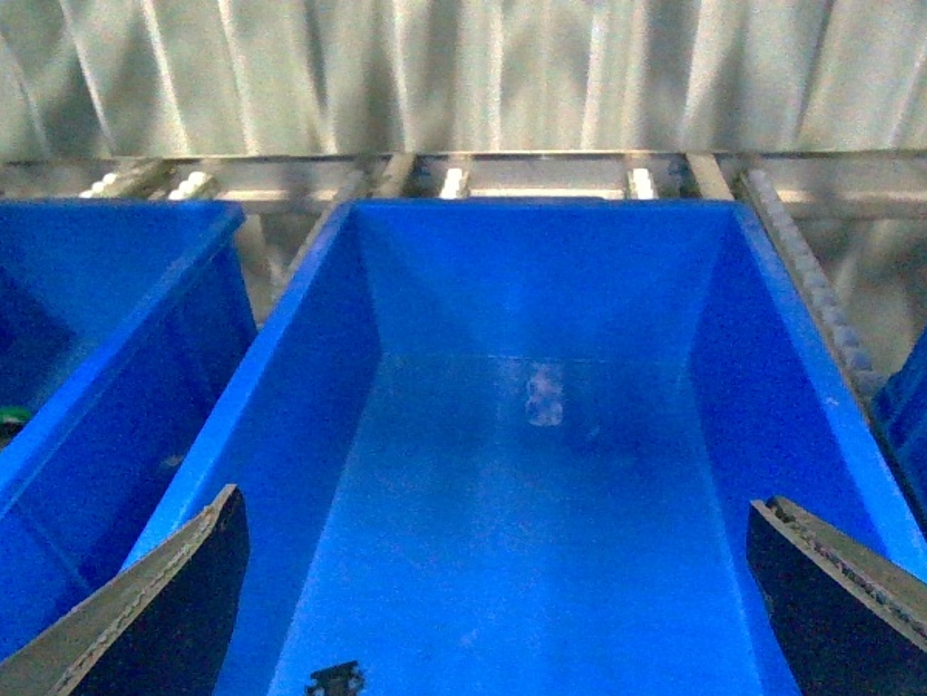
Input: Would moving the gripper 400 mm in its pointing direction leave it still before the black fleck?
Output: no
Input: Calculate the tool-frame translation, excluding approach, that aligns the gripper with the black fleck. Measure in mm. Reply in plain English.
Output: Needs 77 mm left and 298 mm down to point at the black fleck.
